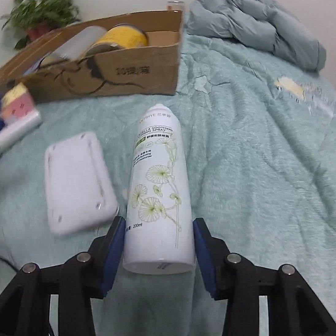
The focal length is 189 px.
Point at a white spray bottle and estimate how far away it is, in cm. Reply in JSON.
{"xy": [158, 186], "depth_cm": 11.4}
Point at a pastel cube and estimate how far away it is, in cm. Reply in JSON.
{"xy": [18, 103], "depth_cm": 22.1}
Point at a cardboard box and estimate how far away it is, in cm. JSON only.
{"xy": [126, 73], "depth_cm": 22.9}
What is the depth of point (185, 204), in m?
0.116
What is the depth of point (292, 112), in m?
0.220
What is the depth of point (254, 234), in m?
0.133
